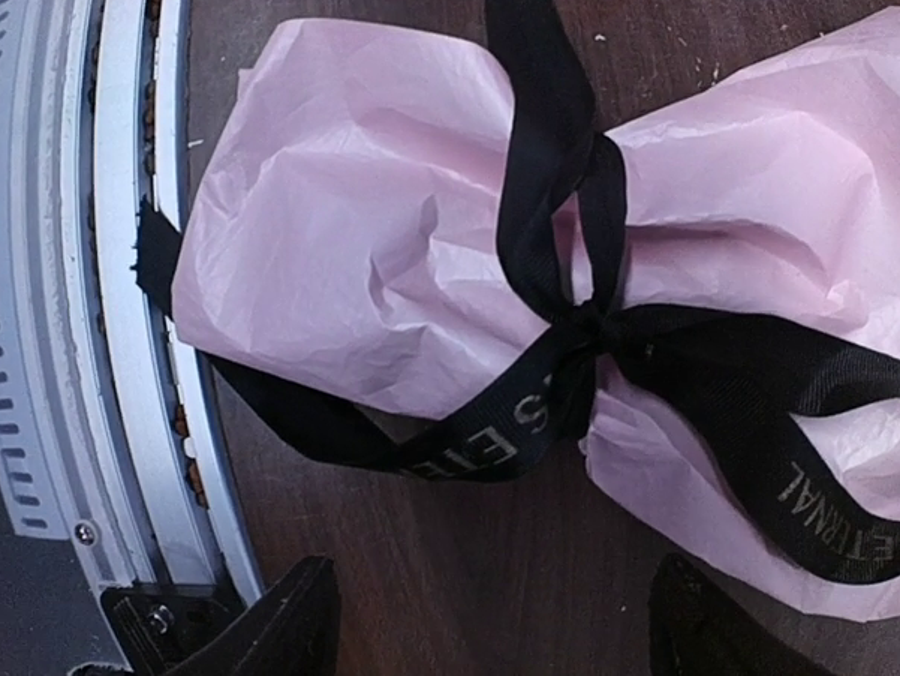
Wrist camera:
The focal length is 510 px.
the pink tissue wrap at pixel (792, 192) forward offset from fingertips along the gripper's axis - 4.6 cm.
the black ribbon at pixel (736, 372) forward offset from fingertips along the gripper's axis - 3.2 cm.
alignment offset from the gripper's centerline to the pink tissue wrap at pixel (792, 192) - Right by 7.3 cm / up by 7.1 cm.
the black ribbon at pixel (736, 372) vertical alignment error from the tool axis, hand camera - Up by 3.0 cm.
the black ribbon at pixel (736, 372) left/right of gripper - Right.
